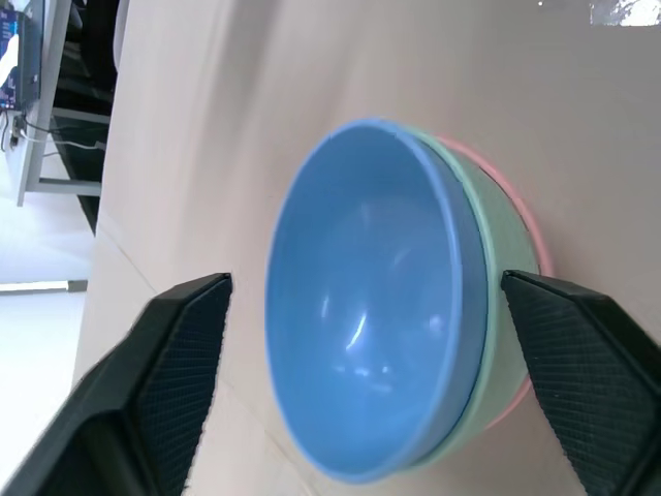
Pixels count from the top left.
In the comparison between the spot at pixel <198, 286> and the green bowl at <494, 341>, the closer to the camera is the spot at pixel <198, 286>.
For the spot at pixel <458, 427> versus the spot at pixel <151, 80>, closer to the camera is the spot at pixel <458, 427>.
The spot at pixel <178, 74> is at a depth of 17.2 inches.
As far as I can tell, the spot at pixel <632, 382> is 2.4 inches from the camera.
Looking at the spot at pixel <623, 43> and the spot at pixel <357, 289>, what sits nearer the lens is the spot at pixel <623, 43>.
